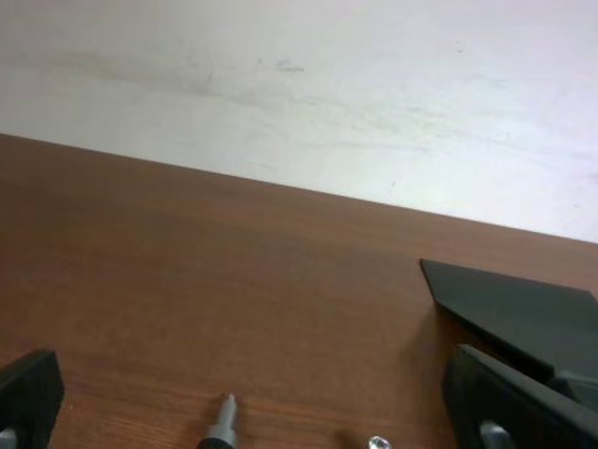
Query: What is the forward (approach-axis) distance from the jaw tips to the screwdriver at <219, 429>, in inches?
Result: Approximately 3.7 inches.
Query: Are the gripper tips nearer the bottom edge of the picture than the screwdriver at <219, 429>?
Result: No.
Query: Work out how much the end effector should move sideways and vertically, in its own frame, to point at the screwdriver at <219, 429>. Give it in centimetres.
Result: Left: 2.0 centimetres, down: 14.6 centimetres.
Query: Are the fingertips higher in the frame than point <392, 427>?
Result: Yes.
